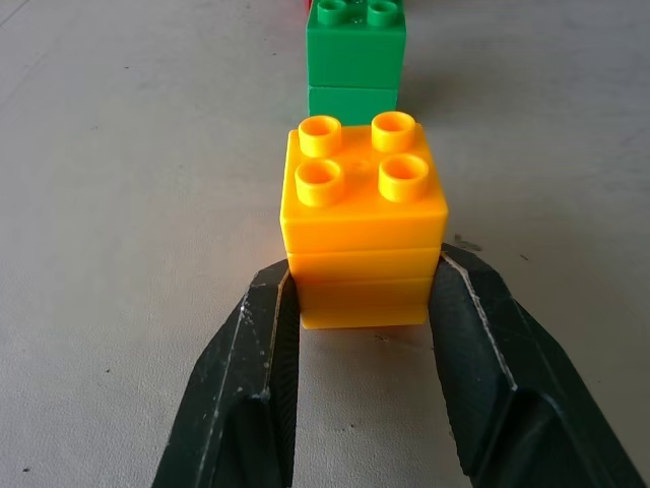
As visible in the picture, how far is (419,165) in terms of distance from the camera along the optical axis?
0.263 feet

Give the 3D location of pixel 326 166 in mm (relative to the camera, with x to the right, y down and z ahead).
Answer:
(0, -16, 83)

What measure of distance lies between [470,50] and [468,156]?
0.069m

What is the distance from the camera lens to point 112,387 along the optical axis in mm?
95

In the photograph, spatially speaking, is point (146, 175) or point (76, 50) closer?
point (146, 175)

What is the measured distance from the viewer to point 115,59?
0.584 ft

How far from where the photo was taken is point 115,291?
4.33 inches

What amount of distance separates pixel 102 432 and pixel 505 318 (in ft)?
0.291

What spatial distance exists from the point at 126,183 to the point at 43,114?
59 millimetres

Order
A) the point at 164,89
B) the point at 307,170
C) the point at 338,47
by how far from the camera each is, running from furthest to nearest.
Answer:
the point at 164,89, the point at 338,47, the point at 307,170

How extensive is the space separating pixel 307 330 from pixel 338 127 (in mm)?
49

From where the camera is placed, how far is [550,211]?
0.118 metres

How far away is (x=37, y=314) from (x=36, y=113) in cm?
9.6

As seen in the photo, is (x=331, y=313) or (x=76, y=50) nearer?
(x=331, y=313)

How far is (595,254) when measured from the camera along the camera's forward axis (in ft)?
0.354

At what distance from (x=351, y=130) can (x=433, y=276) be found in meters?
0.040

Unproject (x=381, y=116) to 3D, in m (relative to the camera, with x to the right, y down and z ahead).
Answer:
(0.013, -0.029, 0.092)

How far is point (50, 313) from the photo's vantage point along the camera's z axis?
10.7 centimetres

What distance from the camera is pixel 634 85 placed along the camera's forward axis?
0.522ft

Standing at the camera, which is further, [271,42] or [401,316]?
[271,42]

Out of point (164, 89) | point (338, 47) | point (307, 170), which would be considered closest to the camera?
point (307, 170)

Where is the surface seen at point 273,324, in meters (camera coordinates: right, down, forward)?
(-0.009, 0.014, 0.072)

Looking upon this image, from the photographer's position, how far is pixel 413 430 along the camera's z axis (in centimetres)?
8.5
